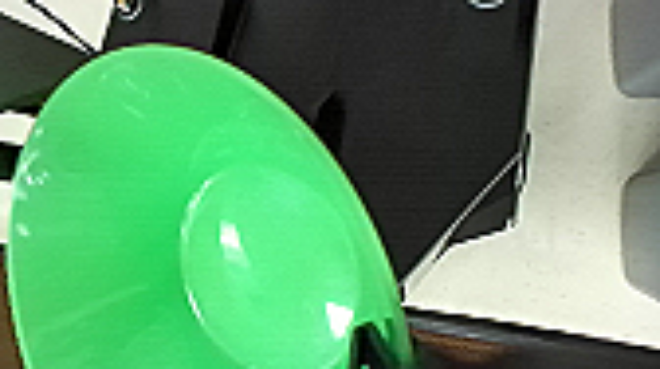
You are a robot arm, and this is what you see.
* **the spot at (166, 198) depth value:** 0.18 metres
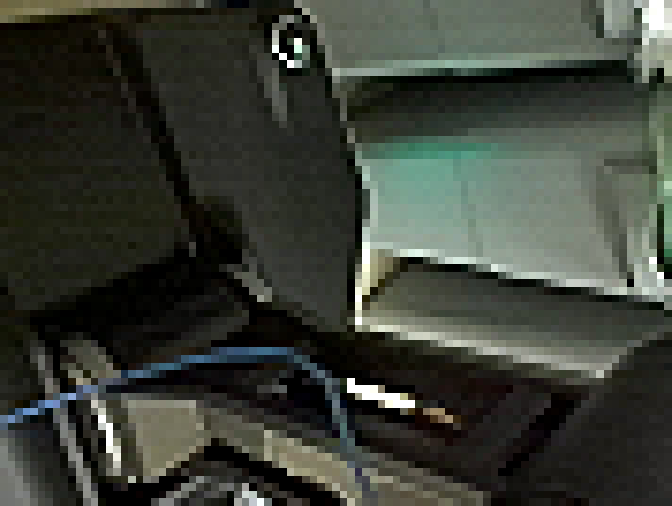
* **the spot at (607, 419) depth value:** 0.22 metres
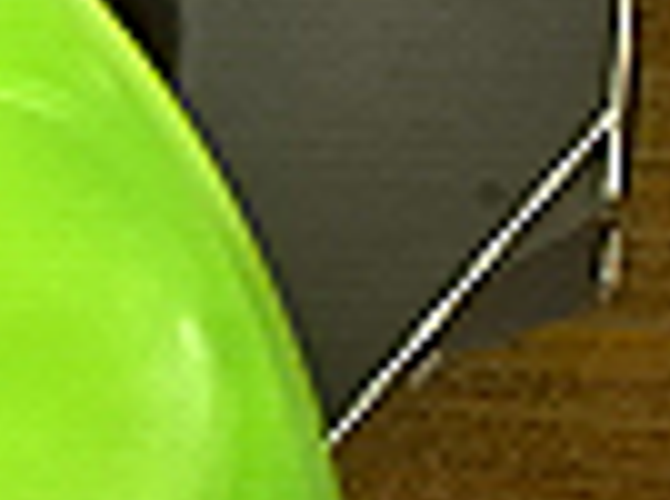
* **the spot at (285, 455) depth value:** 0.12 metres
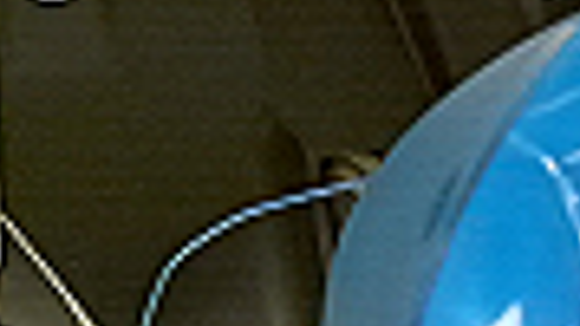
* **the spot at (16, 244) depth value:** 0.39 metres
